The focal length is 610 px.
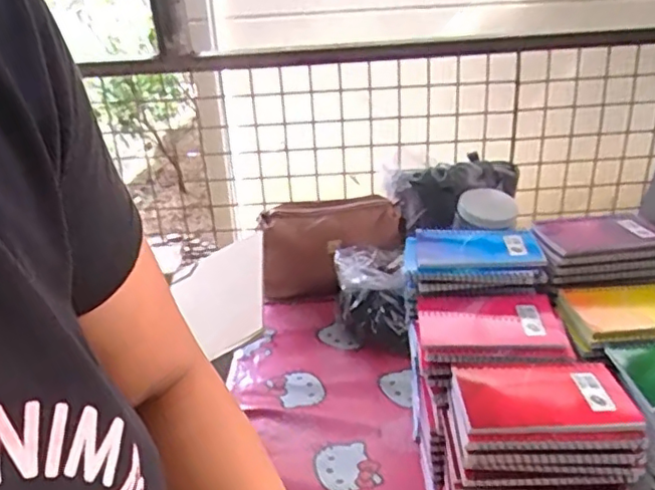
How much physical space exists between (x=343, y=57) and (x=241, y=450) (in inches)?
34.99

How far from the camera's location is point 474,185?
1003mm

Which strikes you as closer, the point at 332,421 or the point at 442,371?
the point at 442,371

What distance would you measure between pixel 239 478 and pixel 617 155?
1.055 m

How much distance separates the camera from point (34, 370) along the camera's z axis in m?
0.208

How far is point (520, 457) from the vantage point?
0.452 meters

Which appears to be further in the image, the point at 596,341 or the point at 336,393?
the point at 336,393

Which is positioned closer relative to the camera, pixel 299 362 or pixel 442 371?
pixel 442 371

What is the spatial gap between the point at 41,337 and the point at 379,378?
0.679 metres

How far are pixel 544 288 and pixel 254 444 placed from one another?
1.275 feet

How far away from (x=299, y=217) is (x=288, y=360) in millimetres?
246

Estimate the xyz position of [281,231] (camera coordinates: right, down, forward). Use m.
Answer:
(-0.076, -0.022, 1.003)

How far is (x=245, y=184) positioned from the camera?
3.822 ft

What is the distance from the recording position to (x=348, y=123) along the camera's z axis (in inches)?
44.67

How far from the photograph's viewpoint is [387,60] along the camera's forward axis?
1.088 metres

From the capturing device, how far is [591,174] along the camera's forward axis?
117.3 cm

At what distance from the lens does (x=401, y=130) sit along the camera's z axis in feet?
3.731

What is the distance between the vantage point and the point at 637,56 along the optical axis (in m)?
1.050

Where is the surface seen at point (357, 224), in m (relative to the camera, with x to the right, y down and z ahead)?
(0.049, -0.034, 1.008)

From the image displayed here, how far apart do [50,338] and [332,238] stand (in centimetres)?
79.5

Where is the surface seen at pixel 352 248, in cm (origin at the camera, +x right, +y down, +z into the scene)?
(3.9, 0.6, 96.0)

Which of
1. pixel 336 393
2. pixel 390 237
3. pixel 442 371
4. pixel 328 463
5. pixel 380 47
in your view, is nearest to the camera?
pixel 442 371

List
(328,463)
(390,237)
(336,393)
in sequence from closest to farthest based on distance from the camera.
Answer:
1. (328,463)
2. (336,393)
3. (390,237)
